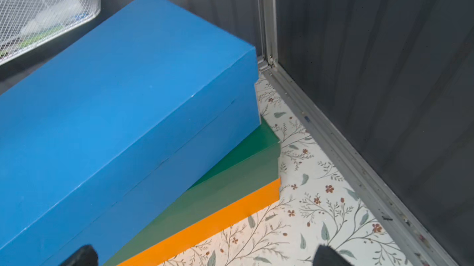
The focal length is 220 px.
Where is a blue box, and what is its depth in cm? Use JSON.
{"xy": [83, 151], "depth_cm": 20.9}
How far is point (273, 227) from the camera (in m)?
0.466
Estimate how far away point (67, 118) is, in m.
0.243
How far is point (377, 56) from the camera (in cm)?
35.8
